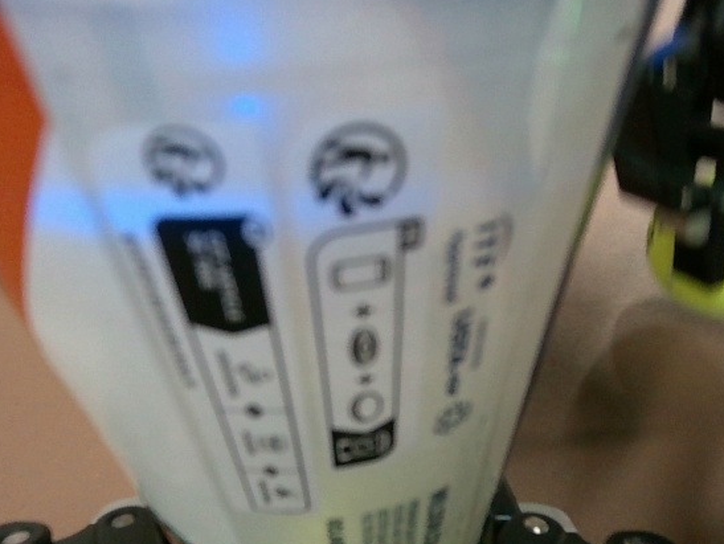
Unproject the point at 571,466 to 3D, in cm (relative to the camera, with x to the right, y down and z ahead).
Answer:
(9.0, 8.4, 21.4)

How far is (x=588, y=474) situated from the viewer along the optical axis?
0.692 feet

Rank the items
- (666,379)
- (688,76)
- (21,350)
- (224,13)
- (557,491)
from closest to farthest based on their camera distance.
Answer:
(224,13)
(688,76)
(557,491)
(666,379)
(21,350)

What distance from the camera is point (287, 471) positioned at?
64 mm

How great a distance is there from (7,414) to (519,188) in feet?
0.903

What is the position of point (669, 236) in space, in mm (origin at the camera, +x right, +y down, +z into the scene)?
(129, -15, 212)

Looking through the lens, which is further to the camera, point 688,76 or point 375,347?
point 688,76

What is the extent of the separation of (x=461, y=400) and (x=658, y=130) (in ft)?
0.534

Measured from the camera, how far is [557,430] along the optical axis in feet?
0.745

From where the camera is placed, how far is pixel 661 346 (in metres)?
0.260

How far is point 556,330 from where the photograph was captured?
0.272 m

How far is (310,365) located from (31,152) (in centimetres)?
3.3

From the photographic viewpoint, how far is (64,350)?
0.061 meters

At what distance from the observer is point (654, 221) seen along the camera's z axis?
224 millimetres

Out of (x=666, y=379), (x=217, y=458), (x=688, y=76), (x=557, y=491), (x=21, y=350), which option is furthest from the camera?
(x=21, y=350)

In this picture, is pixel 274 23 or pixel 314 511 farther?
pixel 314 511

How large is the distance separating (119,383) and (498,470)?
63 millimetres

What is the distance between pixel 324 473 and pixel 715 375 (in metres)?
0.256

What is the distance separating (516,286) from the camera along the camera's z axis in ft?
0.196

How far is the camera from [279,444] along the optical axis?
61 millimetres

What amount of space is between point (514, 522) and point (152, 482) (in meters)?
0.077

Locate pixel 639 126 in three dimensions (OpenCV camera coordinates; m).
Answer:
(0.102, -0.053, 0.186)

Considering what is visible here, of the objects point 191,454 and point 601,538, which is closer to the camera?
point 191,454
